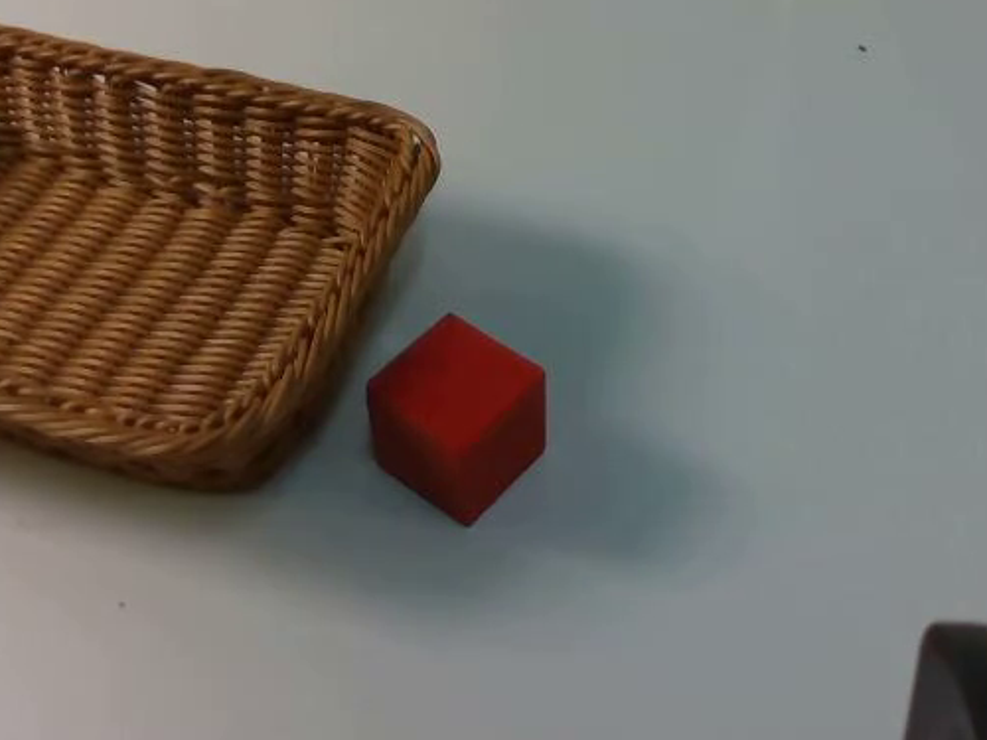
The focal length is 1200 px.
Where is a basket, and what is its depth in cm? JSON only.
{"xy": [210, 119], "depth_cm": 54.4}
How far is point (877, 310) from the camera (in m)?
0.53
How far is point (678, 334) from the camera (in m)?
0.52
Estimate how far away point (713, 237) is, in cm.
56.3
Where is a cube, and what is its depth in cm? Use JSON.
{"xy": [458, 417], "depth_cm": 43.2}
